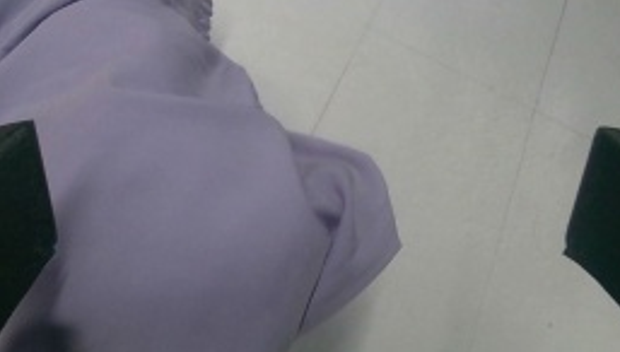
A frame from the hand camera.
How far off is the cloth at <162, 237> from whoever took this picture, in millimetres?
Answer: 104 mm from the camera.
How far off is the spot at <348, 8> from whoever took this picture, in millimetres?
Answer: 266 mm from the camera.
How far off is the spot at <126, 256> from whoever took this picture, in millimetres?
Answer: 100 mm from the camera.
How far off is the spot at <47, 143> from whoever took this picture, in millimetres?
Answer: 110 mm from the camera.
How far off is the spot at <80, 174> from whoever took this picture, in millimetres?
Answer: 105 mm from the camera.
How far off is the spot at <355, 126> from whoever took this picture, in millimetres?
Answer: 237 mm from the camera.
